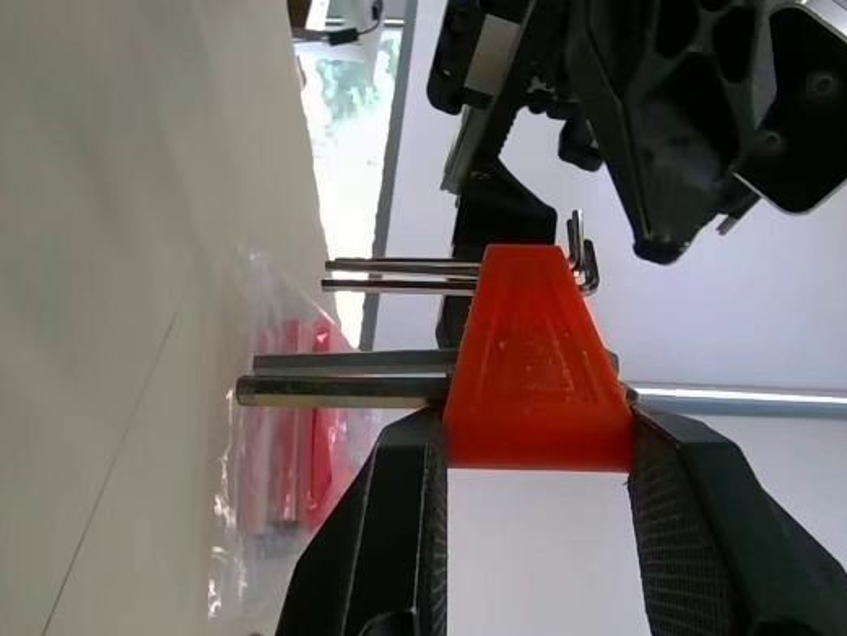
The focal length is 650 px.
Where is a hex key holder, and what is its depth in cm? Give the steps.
Location: (537, 360)
Endpoints: (457, 355), (610, 359)
Size in pixels = sqrt((610 - 457)^2 + (359 - 355)^2) = 153 px
True size ≈ 2.4 cm
Distance from the camera = focal length * true size / size in pixels = 650 * 2.4 / 153 = 10.2 cm
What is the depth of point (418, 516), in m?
0.07
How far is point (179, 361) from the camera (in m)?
0.39
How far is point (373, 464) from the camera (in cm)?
7.7
